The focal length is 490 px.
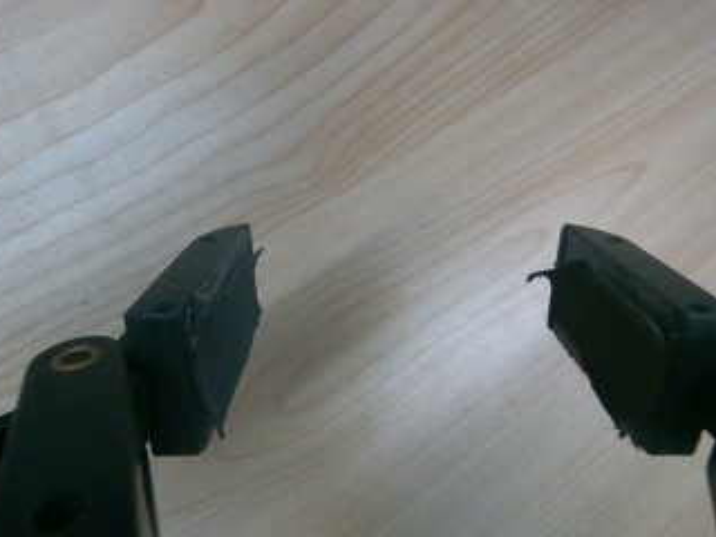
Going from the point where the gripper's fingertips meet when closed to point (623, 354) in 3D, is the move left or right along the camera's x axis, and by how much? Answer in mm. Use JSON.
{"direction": "right", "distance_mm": 34}

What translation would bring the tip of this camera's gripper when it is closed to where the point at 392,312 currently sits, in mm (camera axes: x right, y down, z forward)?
(-1, 6, 40)

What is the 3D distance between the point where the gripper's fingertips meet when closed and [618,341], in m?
0.045

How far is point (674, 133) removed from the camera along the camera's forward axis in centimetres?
17.9

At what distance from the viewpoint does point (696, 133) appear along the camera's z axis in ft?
0.593

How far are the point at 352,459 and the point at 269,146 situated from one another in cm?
9.9

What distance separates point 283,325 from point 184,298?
7.1cm

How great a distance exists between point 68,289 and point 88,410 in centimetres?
8.9

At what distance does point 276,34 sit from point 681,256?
16.2cm

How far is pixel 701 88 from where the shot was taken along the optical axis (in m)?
0.183

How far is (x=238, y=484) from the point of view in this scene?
0.140 meters

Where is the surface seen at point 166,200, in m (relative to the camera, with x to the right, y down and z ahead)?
(-0.057, -0.020, 0.145)

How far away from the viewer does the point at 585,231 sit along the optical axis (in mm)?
98

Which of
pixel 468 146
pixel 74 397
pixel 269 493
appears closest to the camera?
pixel 74 397

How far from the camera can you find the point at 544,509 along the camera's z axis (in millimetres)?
154

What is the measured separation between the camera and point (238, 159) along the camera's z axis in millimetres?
150

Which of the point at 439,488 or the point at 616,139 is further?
the point at 616,139

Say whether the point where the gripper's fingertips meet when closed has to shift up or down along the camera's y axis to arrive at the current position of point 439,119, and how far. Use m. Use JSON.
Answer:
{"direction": "up", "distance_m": 0.058}

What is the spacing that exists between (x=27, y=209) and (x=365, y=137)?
10.1 centimetres

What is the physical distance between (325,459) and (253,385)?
0.031m

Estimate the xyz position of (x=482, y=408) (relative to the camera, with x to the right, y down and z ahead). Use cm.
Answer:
(4.0, 4.5, 15.5)

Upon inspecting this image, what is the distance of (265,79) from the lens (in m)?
0.154

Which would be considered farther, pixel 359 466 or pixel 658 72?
pixel 658 72

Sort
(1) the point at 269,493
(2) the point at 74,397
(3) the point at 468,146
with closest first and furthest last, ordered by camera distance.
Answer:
1. (2) the point at 74,397
2. (1) the point at 269,493
3. (3) the point at 468,146

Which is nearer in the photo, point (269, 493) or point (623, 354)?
point (623, 354)

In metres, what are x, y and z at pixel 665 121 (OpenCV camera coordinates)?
(0.116, -0.055, 0.179)

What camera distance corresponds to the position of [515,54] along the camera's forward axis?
0.560ft
